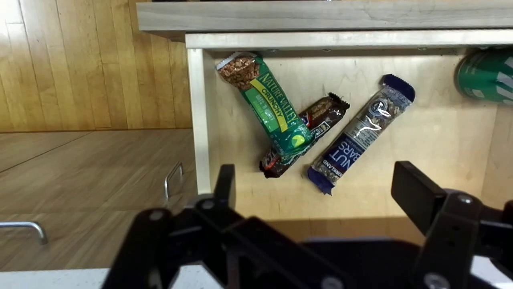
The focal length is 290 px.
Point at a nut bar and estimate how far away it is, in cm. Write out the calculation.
Pixel: (390, 100)
Edges: (318, 187), (404, 81)
Apparent span = sqrt((404 - 318)**2 + (187 - 81)**2) = 136 px
Actual span ~ 16.1 cm
Depth = focal length * actual span / apparent span = 290 * 16.1 / 136 = 34.3 cm
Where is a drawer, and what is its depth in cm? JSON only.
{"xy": [442, 137], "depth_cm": 37.2}
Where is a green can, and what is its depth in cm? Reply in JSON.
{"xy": [483, 76], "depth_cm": 30.8}
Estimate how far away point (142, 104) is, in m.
1.027
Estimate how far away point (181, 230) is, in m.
0.111
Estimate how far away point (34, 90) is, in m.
1.010
